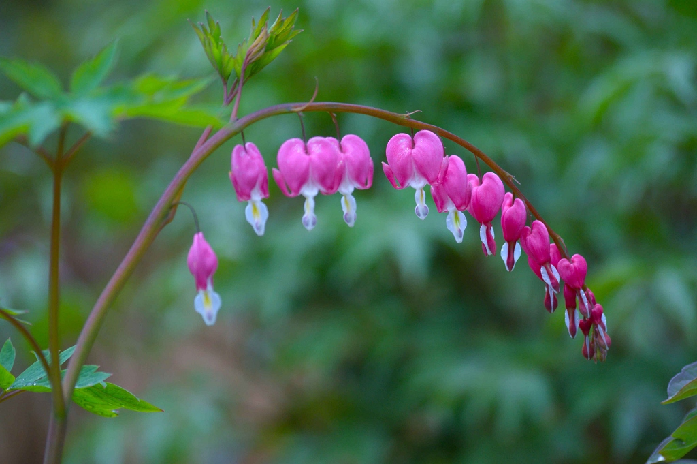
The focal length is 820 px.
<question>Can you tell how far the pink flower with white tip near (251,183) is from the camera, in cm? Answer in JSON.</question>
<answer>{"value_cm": 25.8}</answer>
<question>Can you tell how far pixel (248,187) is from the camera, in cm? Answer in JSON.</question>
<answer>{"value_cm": 25.9}</answer>
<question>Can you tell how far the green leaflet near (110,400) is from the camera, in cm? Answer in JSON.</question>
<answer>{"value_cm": 26.9}</answer>
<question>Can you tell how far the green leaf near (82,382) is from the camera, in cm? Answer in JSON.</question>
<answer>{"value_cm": 24.9}</answer>
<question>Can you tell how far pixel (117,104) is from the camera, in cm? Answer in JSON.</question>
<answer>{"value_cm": 21.8}</answer>
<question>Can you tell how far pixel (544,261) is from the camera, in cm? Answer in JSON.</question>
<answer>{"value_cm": 27.7}</answer>
